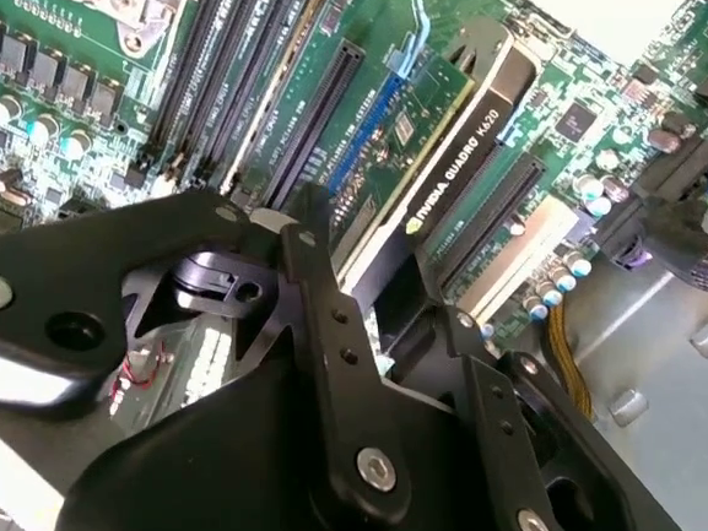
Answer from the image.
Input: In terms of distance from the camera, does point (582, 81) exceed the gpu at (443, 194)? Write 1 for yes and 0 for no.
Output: 1
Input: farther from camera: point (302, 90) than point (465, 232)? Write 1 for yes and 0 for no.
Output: 0
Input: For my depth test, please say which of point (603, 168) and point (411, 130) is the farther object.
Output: Point (603, 168)
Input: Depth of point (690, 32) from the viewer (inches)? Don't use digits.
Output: Seven inches
